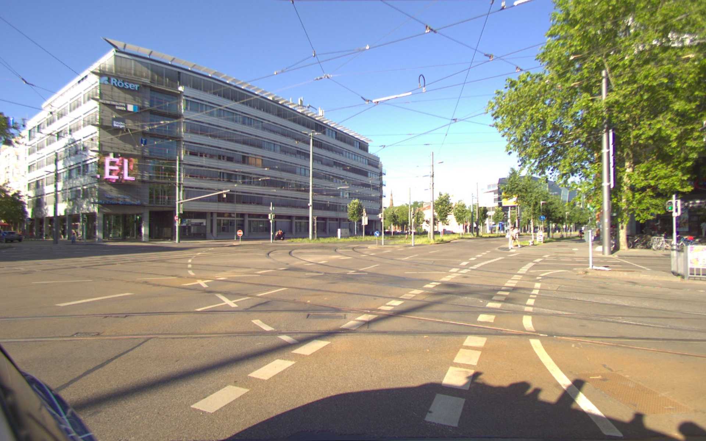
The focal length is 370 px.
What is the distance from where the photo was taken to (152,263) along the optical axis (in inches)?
671

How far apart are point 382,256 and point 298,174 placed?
55.9 meters

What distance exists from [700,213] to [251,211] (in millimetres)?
59618

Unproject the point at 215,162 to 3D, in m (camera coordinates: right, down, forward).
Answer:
(-20.57, -8.59, 57.09)

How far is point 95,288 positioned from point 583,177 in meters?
30.4

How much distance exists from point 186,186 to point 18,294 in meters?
48.0

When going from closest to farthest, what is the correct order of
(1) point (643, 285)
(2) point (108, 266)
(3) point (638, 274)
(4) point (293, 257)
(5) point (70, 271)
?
1. (1) point (643, 285)
2. (3) point (638, 274)
3. (5) point (70, 271)
4. (2) point (108, 266)
5. (4) point (293, 257)

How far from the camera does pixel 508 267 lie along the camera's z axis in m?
13.5

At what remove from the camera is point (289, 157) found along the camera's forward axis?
70624mm

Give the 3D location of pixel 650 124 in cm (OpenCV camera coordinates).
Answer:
(1962, -600, 2375)

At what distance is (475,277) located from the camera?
11.0m

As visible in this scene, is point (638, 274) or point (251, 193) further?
point (251, 193)

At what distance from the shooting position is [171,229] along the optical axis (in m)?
54.7

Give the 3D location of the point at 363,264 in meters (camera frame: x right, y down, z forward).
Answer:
(0.67, 1.83, 15.25)

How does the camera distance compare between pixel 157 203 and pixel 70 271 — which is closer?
pixel 70 271

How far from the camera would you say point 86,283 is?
10.4 meters

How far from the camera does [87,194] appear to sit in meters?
50.7

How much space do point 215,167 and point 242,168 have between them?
5122 mm

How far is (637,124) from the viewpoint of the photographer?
25793mm

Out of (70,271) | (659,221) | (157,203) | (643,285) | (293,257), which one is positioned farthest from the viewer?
(157,203)

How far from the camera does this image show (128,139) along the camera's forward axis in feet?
164

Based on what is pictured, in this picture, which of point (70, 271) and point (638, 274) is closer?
point (638, 274)

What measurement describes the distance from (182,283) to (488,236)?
64.1 metres
